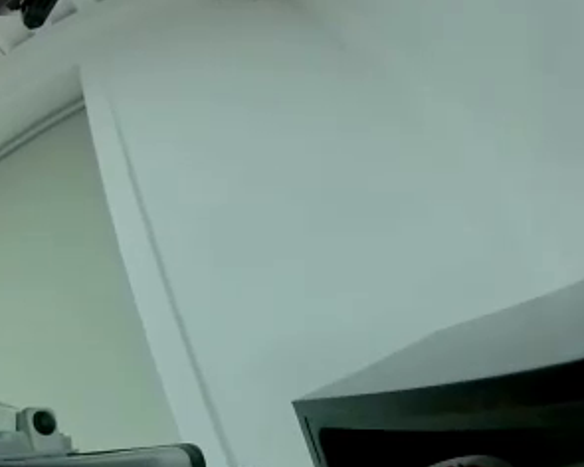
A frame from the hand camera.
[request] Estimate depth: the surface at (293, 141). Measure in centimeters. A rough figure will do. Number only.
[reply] 99
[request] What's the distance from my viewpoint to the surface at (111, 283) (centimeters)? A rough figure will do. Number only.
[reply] 90
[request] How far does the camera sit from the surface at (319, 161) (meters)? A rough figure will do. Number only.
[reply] 0.96
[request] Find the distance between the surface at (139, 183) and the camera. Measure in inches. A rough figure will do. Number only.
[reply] 36
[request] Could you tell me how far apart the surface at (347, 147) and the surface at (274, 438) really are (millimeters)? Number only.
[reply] 875
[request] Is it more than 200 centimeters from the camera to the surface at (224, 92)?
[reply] No.
